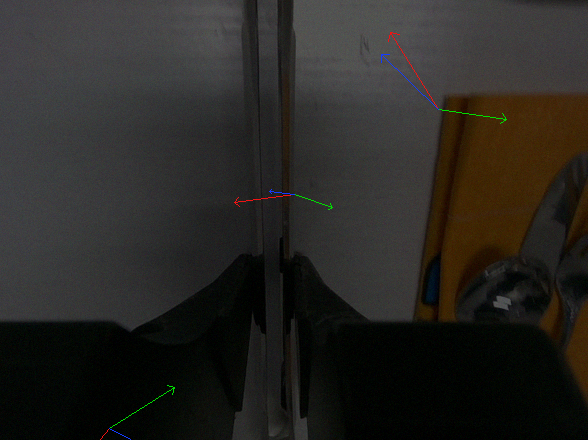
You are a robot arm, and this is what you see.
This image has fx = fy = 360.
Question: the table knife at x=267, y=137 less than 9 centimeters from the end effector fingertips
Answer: Yes.

